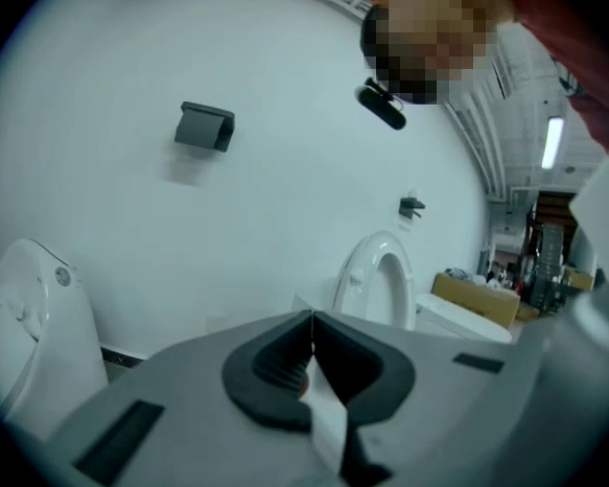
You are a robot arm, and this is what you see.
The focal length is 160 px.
(1) Of the spot at pixel 304,152 and the spot at pixel 426,167, is the latter farther from the camera? Write 1 for yes and 0 for no.
Solution: 1
(2) The spot at pixel 420,168 and the spot at pixel 391,312: which one is nearer to the camera?
Solution: the spot at pixel 391,312
(3) Which is more close to camera, the spot at pixel 313,253 or the spot at pixel 205,116?
Solution: the spot at pixel 205,116
